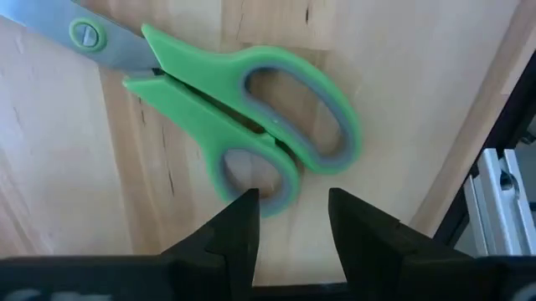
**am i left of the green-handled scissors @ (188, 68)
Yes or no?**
no

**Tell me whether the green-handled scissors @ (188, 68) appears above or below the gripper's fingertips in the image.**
Above.

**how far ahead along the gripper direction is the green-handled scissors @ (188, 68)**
11 millimeters.

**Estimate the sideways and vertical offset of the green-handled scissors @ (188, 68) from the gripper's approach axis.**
41 millimeters left and 51 millimeters up.

